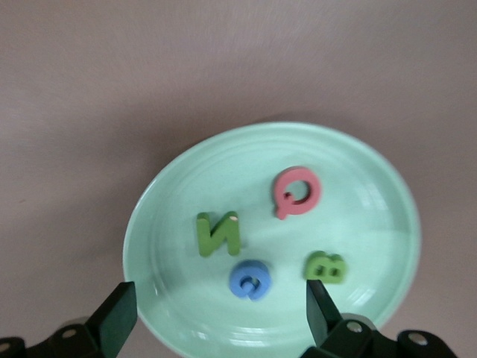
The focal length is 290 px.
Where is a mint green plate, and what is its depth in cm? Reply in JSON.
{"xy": [363, 220], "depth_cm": 20.7}
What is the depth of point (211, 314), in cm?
23.0
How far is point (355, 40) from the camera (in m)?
0.173
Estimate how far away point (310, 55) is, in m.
0.175
